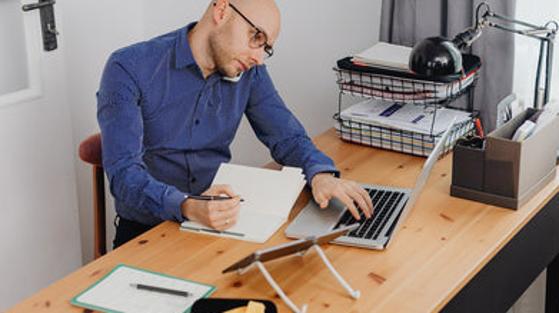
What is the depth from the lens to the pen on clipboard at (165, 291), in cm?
183.2
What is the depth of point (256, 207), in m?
2.21
